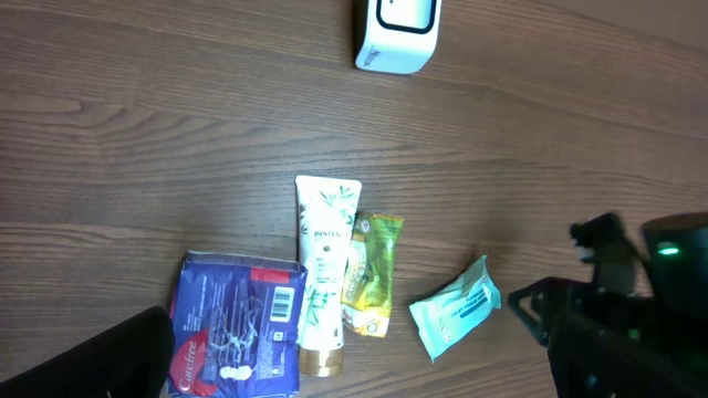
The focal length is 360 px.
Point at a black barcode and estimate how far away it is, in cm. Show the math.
Pixel: (283, 294)
Opposite edges: (279, 321), (284, 288)
Size in the image = √((284 − 279)² + (321 − 288)²) = 33 px
Real size ≈ 3.2 cm
Distance from the camera = focal length × real size ÷ size in the image = 360 × 3.2 ÷ 33 = 34.9 cm
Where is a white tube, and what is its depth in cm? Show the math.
Pixel: (328, 195)
Opposite edges: (328, 178), (328, 375)
Size in the image = 375 − 178 = 197 px
Real size ≈ 21.4 cm
Distance from the camera = focal length × real size ÷ size in the image = 360 × 21.4 ÷ 197 = 39.1 cm
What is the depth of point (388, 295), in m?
0.384
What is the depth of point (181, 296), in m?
0.324
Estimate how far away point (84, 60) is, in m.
0.364
